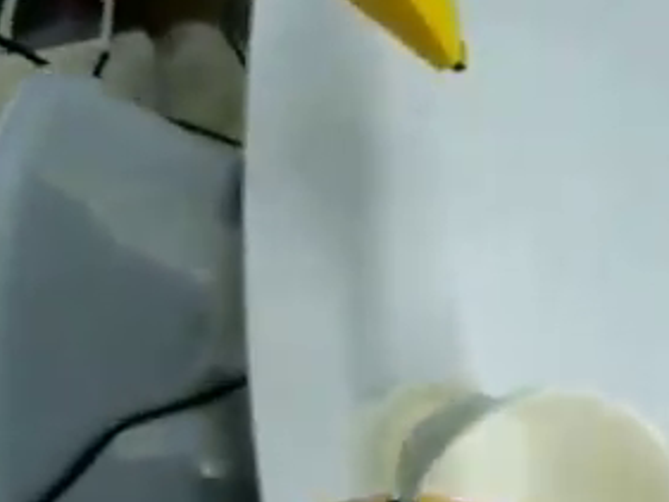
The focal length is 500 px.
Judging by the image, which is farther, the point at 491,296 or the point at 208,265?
the point at 208,265

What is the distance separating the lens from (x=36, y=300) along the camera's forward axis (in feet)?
0.745

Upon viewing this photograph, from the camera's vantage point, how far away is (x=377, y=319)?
1.040 feet

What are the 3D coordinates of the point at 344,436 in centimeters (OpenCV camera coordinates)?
(0.4, 11.5, 29.9)

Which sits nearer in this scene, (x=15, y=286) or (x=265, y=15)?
(x=15, y=286)

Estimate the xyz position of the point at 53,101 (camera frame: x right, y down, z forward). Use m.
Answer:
(-0.154, -0.081, 0.234)

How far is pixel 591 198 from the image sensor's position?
0.327 metres

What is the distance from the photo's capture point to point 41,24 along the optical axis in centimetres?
77.8

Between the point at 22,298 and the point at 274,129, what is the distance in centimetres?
21.2

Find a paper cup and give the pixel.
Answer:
[560, 496]

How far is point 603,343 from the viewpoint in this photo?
29.8 cm

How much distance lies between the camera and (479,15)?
0.378m

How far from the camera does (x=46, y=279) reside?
0.233 meters

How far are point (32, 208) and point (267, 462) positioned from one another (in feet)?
0.674

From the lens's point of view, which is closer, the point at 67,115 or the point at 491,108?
the point at 67,115

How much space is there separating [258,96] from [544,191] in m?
0.222

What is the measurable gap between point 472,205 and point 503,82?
0.359 ft

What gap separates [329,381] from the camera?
1.014 feet

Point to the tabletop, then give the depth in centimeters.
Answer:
(608,151), 33.6 centimeters
